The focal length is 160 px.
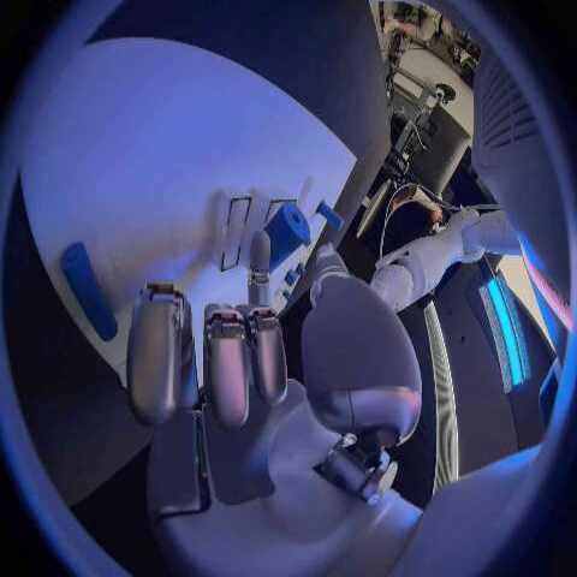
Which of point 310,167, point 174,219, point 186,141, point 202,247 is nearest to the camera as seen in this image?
point 186,141

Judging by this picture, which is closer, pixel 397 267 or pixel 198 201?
pixel 198 201

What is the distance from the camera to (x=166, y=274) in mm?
99

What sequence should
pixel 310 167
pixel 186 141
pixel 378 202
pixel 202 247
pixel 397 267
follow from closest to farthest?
pixel 186 141, pixel 202 247, pixel 310 167, pixel 397 267, pixel 378 202

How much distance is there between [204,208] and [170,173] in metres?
0.033

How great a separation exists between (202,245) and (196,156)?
55mm

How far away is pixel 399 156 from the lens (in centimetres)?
51.7

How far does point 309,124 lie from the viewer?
122 mm

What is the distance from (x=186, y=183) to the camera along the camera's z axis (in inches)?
3.05

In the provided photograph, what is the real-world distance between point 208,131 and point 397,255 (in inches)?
16.54

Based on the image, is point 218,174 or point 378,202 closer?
point 218,174

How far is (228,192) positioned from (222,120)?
42 mm

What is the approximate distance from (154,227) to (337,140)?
0.216 meters

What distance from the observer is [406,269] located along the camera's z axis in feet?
1.025

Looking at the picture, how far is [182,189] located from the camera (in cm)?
7.7

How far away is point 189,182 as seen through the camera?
78 mm

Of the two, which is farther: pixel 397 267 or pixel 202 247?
pixel 397 267

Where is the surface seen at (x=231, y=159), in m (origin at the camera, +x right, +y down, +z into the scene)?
(-0.036, -0.068, 0.091)

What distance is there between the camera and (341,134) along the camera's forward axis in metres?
0.172

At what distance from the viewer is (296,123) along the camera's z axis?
111 mm

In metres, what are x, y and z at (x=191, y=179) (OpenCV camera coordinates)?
(-0.055, -0.051, 0.079)

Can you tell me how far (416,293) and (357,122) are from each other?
320mm

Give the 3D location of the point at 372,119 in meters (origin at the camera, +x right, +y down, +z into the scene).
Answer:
(0.161, -0.250, 0.212)
